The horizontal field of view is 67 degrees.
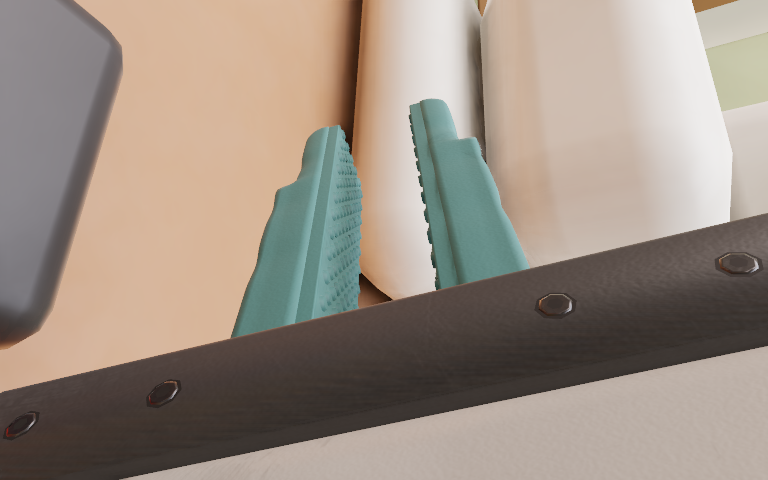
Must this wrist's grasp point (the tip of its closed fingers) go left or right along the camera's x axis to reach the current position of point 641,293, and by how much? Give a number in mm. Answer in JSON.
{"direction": "right", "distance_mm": 29}

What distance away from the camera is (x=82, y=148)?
6.05 inches

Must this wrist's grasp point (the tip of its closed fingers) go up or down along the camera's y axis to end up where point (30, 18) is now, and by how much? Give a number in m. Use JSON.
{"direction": "up", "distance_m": 0.027}

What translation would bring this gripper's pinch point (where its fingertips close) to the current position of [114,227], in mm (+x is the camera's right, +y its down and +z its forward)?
(-115, 23, 64)

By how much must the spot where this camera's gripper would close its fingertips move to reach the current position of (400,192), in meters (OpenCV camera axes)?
(0.011, -0.003, 0.203)

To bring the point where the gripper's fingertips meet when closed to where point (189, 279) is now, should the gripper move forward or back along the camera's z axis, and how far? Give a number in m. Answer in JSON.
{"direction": "forward", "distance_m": 0.098}

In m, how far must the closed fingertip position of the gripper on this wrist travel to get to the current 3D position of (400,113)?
0.240

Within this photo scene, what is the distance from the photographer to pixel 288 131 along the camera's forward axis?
0.384 meters

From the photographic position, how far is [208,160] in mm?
309

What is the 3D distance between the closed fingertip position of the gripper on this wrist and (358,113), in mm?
275

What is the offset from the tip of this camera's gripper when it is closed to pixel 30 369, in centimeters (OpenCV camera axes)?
(-12.6, 7.5, 2.2)

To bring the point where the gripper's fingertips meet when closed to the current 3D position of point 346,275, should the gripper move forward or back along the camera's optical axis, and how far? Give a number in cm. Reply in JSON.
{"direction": "back", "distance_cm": 5.0}

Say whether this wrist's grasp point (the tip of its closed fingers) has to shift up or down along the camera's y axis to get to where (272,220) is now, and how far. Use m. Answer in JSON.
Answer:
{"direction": "down", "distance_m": 0.024}

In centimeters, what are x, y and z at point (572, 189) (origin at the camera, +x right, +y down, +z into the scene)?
(12.4, -3.3, 38.1)

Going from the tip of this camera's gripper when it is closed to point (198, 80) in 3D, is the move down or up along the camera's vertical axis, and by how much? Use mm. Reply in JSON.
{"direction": "up", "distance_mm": 57}

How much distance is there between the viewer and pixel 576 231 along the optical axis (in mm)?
391

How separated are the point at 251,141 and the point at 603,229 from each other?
0.234 meters

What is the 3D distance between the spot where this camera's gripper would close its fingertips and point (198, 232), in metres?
0.146

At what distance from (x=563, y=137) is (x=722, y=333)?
1.149 feet
